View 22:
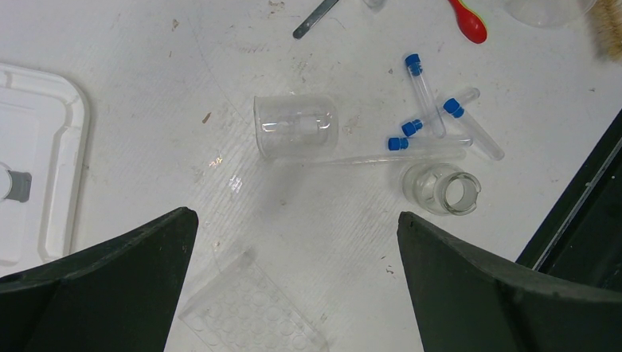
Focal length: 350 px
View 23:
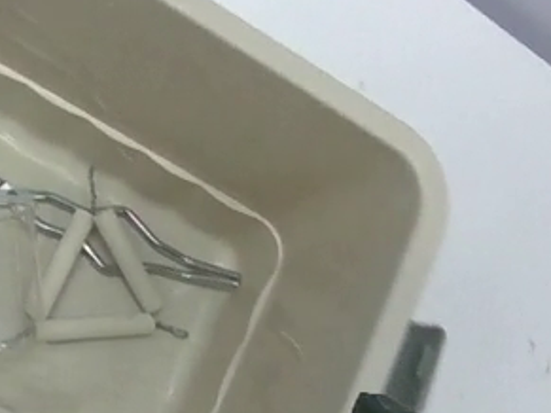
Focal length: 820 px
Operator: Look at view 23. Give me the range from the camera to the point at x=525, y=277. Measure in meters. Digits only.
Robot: 0.510
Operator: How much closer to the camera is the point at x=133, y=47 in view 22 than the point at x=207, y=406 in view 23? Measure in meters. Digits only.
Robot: 0.061
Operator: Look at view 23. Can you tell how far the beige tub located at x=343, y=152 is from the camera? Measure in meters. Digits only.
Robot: 0.328
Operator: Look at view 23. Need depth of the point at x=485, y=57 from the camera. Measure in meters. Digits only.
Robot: 0.537
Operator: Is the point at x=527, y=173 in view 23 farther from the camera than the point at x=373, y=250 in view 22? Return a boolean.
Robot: True
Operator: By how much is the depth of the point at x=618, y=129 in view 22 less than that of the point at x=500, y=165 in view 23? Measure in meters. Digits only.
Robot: 0.160
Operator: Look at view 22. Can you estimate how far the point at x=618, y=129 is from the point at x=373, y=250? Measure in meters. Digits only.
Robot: 0.287
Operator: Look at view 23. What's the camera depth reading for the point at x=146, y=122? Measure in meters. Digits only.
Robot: 0.364
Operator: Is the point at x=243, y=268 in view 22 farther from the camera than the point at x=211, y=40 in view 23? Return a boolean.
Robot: True
